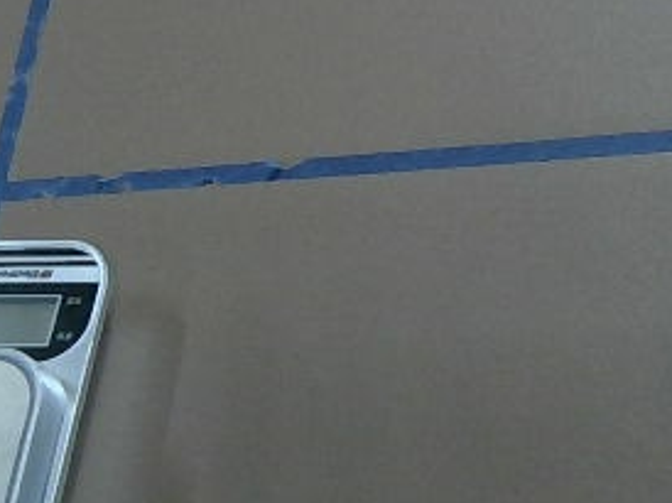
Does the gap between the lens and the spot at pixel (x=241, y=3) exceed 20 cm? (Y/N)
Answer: Y
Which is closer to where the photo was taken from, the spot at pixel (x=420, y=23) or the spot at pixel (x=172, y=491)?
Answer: spot at pixel (x=172, y=491)
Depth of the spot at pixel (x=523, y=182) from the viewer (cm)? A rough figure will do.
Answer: 44
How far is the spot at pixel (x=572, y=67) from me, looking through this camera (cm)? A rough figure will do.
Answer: 46
